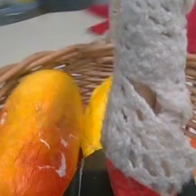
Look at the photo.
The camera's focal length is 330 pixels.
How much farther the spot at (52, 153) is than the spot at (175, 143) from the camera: 113 millimeters.
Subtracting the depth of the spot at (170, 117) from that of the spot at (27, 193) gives 96 millimeters.
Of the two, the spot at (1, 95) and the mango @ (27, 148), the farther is the spot at (1, 95).
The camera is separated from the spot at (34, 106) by 192 millimeters.
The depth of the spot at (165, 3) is 63 millimeters.
